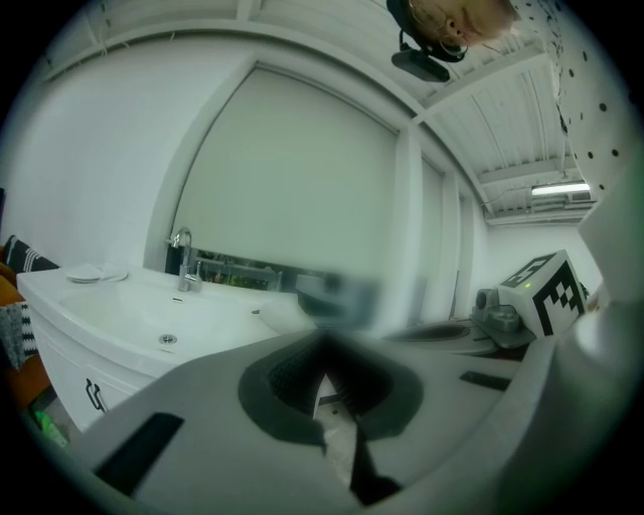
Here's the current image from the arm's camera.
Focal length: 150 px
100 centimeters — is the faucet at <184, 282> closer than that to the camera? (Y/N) Y
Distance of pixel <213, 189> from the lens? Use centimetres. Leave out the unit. 70.2
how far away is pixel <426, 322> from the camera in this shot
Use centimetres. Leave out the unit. 166.7
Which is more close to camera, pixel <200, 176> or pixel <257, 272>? pixel <200, 176>
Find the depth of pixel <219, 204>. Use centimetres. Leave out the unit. 72.5
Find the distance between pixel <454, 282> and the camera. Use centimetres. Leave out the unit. 150.7
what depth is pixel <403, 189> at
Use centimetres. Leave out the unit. 120.6
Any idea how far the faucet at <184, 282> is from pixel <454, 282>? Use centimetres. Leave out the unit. 240.1
